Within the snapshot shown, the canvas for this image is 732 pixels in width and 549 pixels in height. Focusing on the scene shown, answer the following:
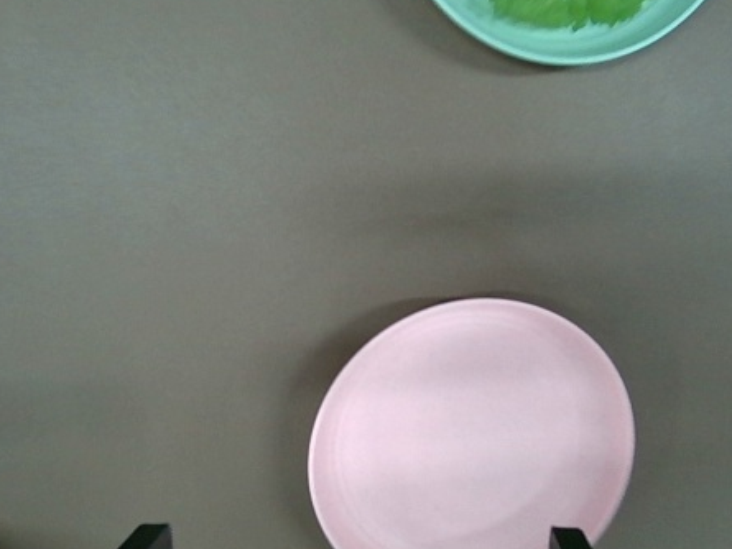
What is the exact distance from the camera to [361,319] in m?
0.378

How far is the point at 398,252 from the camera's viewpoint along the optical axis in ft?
1.222

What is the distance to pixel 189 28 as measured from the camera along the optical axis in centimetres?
34.5

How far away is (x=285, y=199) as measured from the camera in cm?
36.3

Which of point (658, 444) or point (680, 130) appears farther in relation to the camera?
point (658, 444)

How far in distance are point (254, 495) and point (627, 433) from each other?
0.769 ft

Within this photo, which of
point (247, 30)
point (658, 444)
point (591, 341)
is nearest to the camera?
point (247, 30)

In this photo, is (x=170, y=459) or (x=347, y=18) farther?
(x=170, y=459)

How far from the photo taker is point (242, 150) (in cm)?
35.7

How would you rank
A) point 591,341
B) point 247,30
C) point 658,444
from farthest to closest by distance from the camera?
point 658,444, point 591,341, point 247,30

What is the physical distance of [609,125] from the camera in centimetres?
36.9

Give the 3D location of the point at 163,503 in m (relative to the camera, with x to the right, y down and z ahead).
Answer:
(-0.124, 0.141, 0.386)

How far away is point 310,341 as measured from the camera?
37.7 cm

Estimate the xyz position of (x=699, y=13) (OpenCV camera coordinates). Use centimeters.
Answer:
(19.0, -14.8, 36.3)

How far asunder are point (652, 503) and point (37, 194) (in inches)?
16.71

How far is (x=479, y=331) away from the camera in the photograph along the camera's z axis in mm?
377

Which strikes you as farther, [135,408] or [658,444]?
[658,444]

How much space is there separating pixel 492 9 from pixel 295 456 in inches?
10.94

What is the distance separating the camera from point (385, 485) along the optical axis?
0.391 meters

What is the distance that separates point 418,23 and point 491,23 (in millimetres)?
39

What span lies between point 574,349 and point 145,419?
0.850 feet

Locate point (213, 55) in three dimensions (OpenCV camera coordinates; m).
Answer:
(-0.080, -0.114, 0.348)

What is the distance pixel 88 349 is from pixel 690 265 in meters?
0.363
